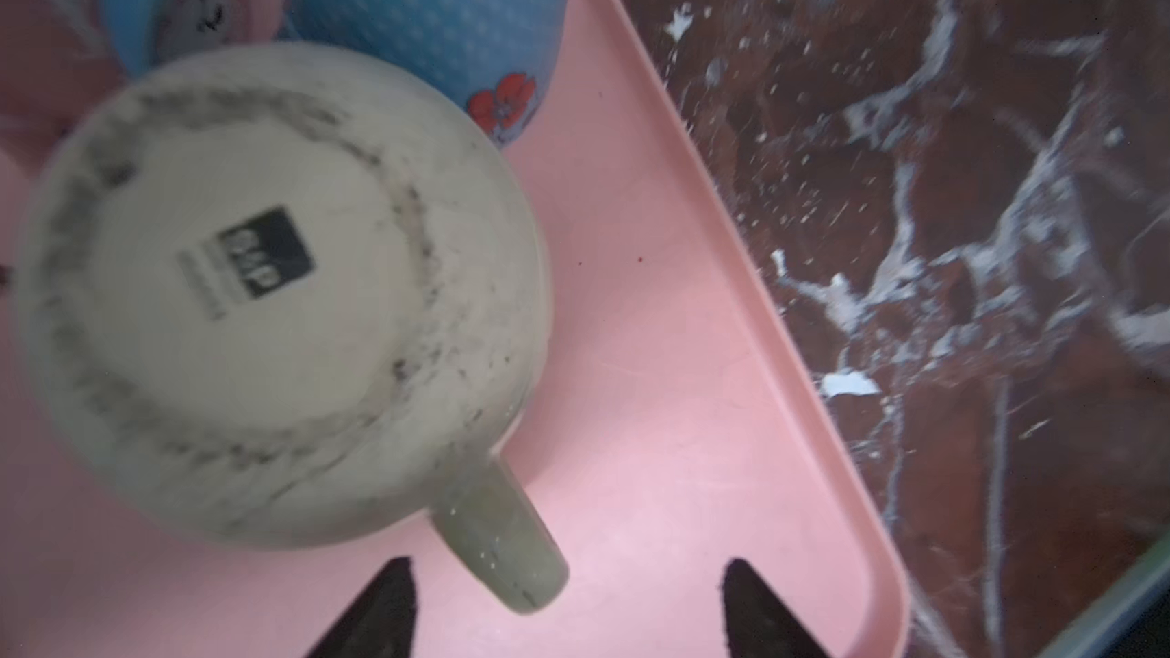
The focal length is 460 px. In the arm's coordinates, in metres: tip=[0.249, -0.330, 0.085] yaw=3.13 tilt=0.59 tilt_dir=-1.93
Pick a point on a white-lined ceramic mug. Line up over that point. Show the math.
White-lined ceramic mug: pixel (282, 277)
Going straight down, the gripper lands at: (556, 563)
Gap right in the picture ≈ -0.048 m
Gap up in the picture ≈ 0.055 m
Picture right, in the arm's axes = (cos(yaw), sin(yaw)) = (cos(3.13), sin(3.13)) = (-1.000, 0.012)
Picture up, in the arm's axes = (-sin(yaw), cos(yaw)) = (-0.012, -1.000)
Move = gap right × picture right + gap up × picture up = -0.048 × (-1.000, 0.012) + 0.055 × (-0.012, -1.000) = (0.047, -0.056) m
Target = tip + move = (0.249, -0.330) + (0.047, -0.056) = (0.296, -0.386) m
Distance to move = √(0.047² + (-0.056)²) = 0.073 m
Lined up before moving (within 0.02 m)? 0.073 ≥ 0.02, so no
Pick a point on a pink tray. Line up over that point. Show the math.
Pink tray: pixel (94, 625)
Going straight down, the gripper lands at: (556, 563)
Gap right in the picture ≈ -0.127 m
Gap up in the picture ≈ -0.026 m
Picture right, in the arm's axes = (cos(yaw), sin(yaw)) = (cos(3.13), sin(3.13)) = (-1.000, 0.012)
Picture up, in the arm's axes = (-sin(yaw), cos(yaw)) = (-0.012, -1.000)
Move = gap right × picture right + gap up × picture up = -0.127 × (-1.000, 0.012) + (-0.026) × (-0.012, -1.000) = (0.127, 0.024) m
Target = tip + move = (0.249, -0.330) + (0.127, 0.024) = (0.376, -0.306) m
Distance to move = √(0.127² + 0.024²) = 0.129 m
Lined up before moving (within 0.02 m)? 0.129 ≥ 0.02, so no
